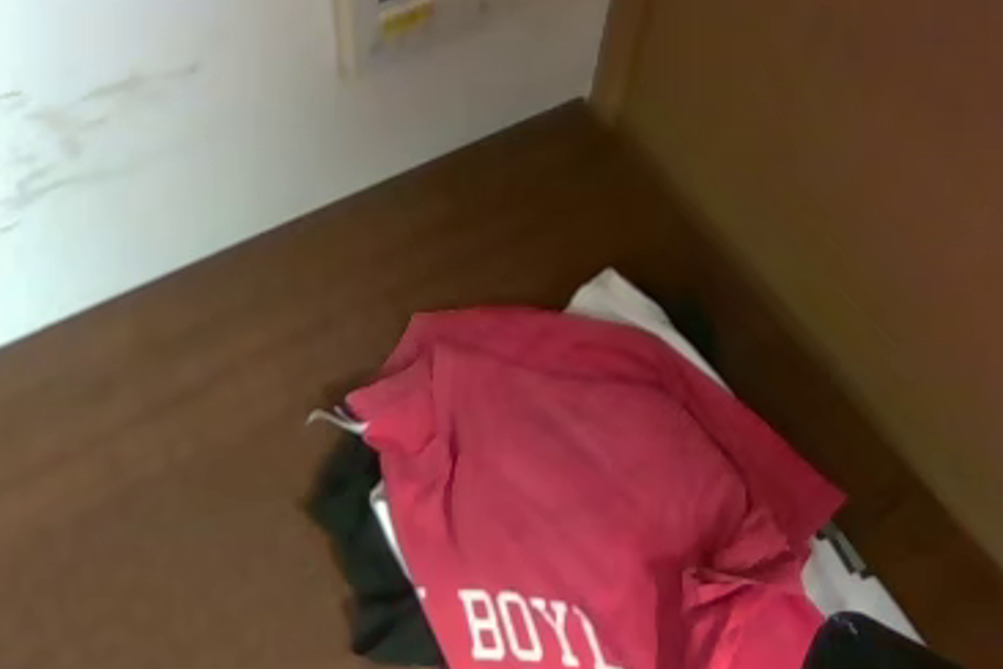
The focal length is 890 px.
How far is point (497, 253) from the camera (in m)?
0.70
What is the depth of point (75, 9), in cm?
47.9
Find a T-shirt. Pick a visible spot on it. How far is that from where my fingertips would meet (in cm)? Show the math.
Where the fingertips would meet: at (382, 657), depth: about 9.5 cm
T-shirt: at (607, 508), depth: about 57.4 cm
Forward = object depth - fingertip depth = 57.4 - 9.5 = 47.9 cm
Right of the fingertips: about 14.4 cm
Down from the fingertips: about 8.0 cm
Distance = sqrt(forward^2 + right^2 + down^2) = sqrt(47.9^2 + 14.4^2 + 8.0^2) = 50.7 cm
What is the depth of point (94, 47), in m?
0.51
